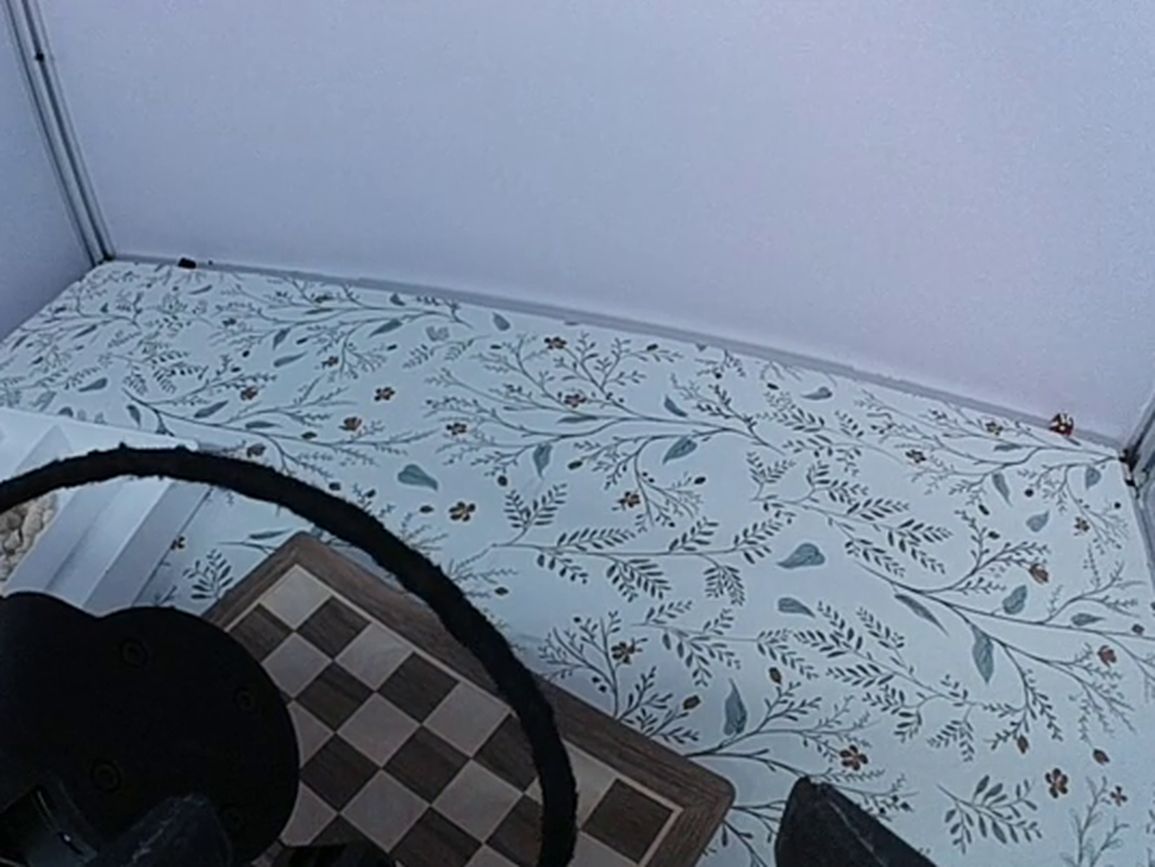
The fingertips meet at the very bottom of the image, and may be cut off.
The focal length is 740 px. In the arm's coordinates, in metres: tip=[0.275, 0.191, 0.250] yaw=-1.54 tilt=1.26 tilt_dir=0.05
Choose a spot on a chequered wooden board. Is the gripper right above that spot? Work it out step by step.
Chequered wooden board: at (414, 758)
Where the gripper would land: below the picture
Error right in the picture ≈ -0.055 m
Error up in the picture ≈ 0.110 m
Picture right, in the arm's axes = (cos(yaw), sin(yaw)) = (cos(-1.54), sin(-1.54)) = (0.031, -1.000)
Picture up, in the arm's axes = (-sin(yaw), cos(yaw)) = (1.000, 0.031)
Move = error right × picture right + error up × picture up = -0.055 × (0.031, -1.000) + 0.110 × (1.000, 0.031) = (0.108, 0.058) m
Target = tip + move = (0.275, 0.191) + (0.108, 0.058) = (0.383, 0.249) m
Distance to move = √(0.108² + 0.058²) = 0.123 m
Lined up (within 0.02 m)? 0.123 ≥ 0.02, so no
